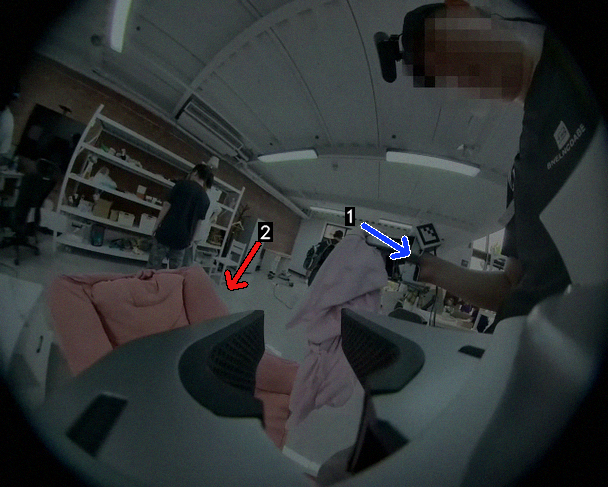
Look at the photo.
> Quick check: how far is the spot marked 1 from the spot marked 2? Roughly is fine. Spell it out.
three hundred seven centimetres
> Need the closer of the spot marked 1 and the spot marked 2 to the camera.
the spot marked 1
